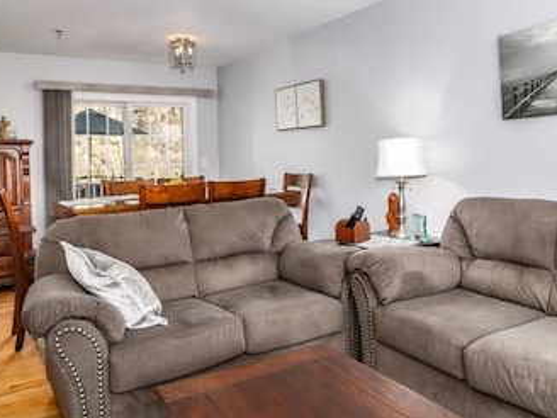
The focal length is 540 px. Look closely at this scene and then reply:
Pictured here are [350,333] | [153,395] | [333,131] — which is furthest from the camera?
[333,131]

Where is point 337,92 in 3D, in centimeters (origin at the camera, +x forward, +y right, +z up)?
(469, 53, 105)

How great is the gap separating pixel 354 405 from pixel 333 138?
3336 mm

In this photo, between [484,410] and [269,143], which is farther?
[269,143]

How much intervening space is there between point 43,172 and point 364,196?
12.1 ft

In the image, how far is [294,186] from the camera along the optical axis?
17.4 feet

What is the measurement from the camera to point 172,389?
195cm

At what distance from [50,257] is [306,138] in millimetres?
2875

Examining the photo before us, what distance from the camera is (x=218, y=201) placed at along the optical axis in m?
4.02

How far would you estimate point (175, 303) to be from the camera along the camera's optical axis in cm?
305

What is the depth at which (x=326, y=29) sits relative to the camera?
4.75m

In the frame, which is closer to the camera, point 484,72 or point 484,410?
point 484,410

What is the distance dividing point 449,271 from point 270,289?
1033mm

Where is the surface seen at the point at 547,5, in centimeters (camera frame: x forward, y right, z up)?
(282, 153, 115)

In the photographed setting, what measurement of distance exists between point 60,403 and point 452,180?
261 centimetres

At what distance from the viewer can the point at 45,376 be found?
3381 millimetres

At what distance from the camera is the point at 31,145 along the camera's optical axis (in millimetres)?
5804

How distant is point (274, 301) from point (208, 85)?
4608 millimetres

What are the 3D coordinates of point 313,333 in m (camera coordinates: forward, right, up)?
(2.90, 0.19, -0.65)

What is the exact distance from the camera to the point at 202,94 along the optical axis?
687cm

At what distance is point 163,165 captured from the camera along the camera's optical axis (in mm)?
6952

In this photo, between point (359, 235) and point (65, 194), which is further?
point (65, 194)

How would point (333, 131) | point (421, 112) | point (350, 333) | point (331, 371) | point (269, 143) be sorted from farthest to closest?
point (269, 143) > point (333, 131) > point (421, 112) > point (350, 333) > point (331, 371)
